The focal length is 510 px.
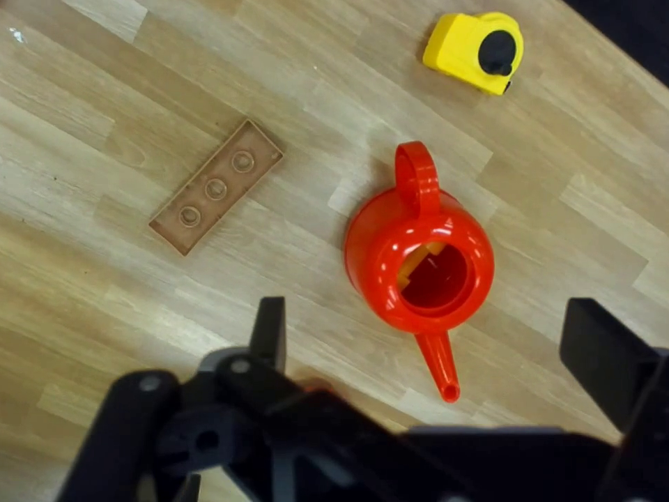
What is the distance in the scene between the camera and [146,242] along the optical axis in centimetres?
42.0

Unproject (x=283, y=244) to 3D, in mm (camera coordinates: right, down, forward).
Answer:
(-43, -6, 433)

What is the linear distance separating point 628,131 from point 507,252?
0.465ft

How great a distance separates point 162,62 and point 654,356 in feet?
1.21

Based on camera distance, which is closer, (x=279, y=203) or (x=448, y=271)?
(x=448, y=271)

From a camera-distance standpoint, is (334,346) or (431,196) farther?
(334,346)

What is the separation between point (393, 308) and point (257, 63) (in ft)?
0.69

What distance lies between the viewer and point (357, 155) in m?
0.42

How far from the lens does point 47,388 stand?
0.45 m

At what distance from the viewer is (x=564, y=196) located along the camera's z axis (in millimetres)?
448

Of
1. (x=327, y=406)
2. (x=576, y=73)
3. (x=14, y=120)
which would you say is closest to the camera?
(x=327, y=406)

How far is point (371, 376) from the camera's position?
47.9 centimetres

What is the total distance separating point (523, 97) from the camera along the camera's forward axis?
0.42 m

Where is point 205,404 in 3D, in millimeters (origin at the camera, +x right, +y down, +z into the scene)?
(-28, 33, 111)

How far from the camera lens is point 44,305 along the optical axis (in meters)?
0.42

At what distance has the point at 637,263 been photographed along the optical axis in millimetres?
475

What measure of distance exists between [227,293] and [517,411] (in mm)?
307

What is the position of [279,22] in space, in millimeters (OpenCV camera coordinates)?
(-41, -170, 382)

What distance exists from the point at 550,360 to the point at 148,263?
1.257 ft

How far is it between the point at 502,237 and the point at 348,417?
0.39 m

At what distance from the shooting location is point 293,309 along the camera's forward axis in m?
0.45

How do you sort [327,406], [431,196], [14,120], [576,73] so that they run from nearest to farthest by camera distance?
[327,406]
[431,196]
[14,120]
[576,73]

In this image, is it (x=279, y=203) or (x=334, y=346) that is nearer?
(x=279, y=203)
